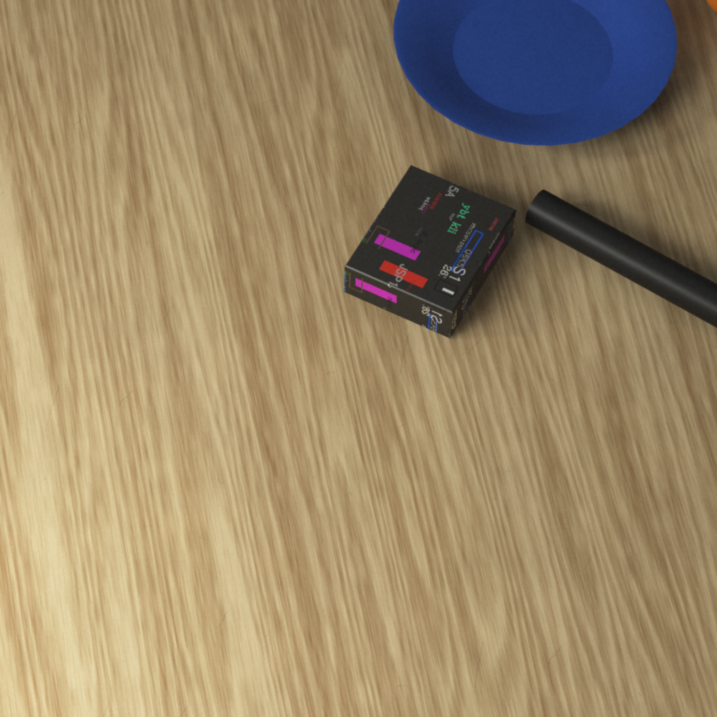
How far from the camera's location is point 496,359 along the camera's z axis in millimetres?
1694

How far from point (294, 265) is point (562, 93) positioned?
230 millimetres

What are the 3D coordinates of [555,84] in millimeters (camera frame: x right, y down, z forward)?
(133, -186, 1815)

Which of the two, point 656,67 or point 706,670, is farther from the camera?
point 656,67

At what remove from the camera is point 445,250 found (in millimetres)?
1703

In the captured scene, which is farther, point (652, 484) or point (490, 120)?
point (490, 120)

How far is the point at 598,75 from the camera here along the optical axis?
182.0 centimetres

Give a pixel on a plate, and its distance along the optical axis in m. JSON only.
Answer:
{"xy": [537, 64], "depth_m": 1.824}

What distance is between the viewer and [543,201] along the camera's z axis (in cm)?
173.2

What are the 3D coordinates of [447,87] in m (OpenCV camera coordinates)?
(0.060, -0.183, 1.802)

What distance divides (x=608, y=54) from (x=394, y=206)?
21.4 centimetres

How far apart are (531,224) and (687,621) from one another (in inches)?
11.72

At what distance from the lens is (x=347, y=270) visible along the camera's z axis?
1.698 metres

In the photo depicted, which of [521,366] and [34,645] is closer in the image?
[34,645]

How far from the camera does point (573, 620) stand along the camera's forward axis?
1.591 metres

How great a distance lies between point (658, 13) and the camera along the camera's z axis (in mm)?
1831

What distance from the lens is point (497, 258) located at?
1.733 metres

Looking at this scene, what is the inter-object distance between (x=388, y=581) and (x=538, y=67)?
412 millimetres
